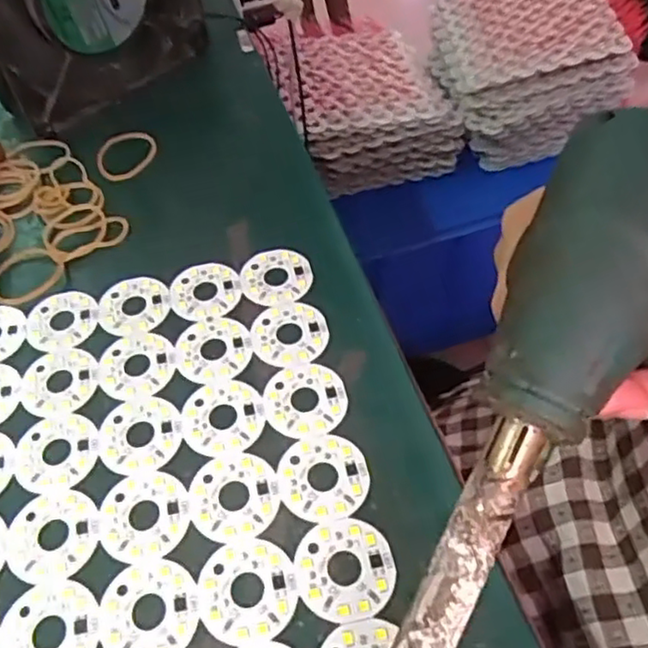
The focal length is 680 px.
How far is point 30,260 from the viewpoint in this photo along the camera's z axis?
1.008 ft

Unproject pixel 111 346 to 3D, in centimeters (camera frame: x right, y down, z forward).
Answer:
(-8.6, 0.9, 27.2)

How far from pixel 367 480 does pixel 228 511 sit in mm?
48

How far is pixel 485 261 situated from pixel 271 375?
0.805 metres

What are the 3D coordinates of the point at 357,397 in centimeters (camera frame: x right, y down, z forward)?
(1.2, 2.7, 25.3)

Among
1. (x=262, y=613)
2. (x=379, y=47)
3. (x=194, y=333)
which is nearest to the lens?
(x=262, y=613)

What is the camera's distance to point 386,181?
3.319ft

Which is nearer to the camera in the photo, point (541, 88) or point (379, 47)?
point (541, 88)

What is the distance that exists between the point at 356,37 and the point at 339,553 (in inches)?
37.90

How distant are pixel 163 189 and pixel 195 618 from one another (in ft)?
0.662

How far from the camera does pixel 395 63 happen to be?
1.004 m

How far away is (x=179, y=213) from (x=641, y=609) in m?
0.256

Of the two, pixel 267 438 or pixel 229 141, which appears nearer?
pixel 267 438

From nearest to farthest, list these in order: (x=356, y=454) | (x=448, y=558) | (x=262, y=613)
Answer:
1. (x=448, y=558)
2. (x=262, y=613)
3. (x=356, y=454)

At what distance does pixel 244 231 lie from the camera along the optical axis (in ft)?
1.004

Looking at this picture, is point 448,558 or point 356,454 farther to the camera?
point 356,454

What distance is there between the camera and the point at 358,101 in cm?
94.9

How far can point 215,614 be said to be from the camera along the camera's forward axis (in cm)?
21.1

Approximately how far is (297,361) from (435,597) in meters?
0.117

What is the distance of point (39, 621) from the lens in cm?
21.1

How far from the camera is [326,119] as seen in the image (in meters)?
0.931

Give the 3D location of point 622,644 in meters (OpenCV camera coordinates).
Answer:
(0.115, 0.123, 0.277)

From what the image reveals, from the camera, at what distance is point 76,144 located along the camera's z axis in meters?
0.352
